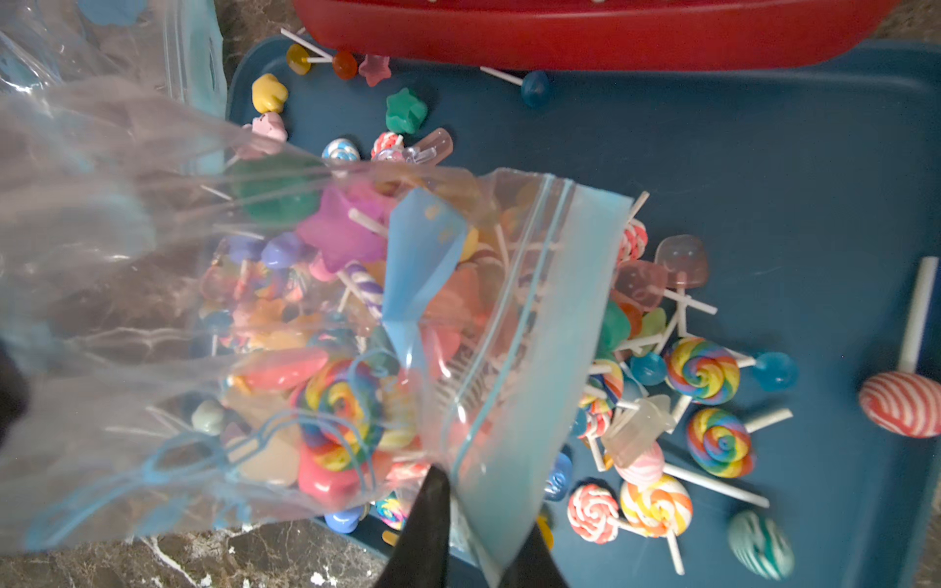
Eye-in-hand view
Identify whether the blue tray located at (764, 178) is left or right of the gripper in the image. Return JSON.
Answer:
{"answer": "right"}
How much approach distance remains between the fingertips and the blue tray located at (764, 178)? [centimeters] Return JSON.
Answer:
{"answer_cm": 8.7}
